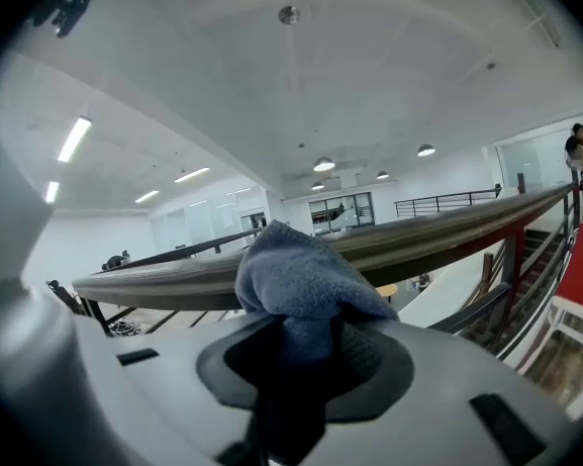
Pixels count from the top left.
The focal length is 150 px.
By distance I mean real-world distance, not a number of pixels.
Please estimate how far the point at x=199, y=226 lies from the point at x=224, y=119.
Answer: around 15.2 feet
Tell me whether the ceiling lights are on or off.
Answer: The ceiling lights are on.
distance the point at x=332, y=147 and the point at x=263, y=247
Answer: around 17.9 feet
Which one is deeper in the image, the point at x=285, y=196 or the cloth near x=303, y=277?
Answer: the point at x=285, y=196
In three-dimensional space, how far apart are the point at x=229, y=180 and the cloth near x=303, y=277?
Answer: around 20.5 feet
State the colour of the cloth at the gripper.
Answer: The cloth is greyish blue.
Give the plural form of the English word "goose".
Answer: Geese
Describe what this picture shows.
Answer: A wide-angle view from a gripper shows a bunched cloth held against a long railing in a bright indoor space with white walls, ceiling lights and a staircase at the right.
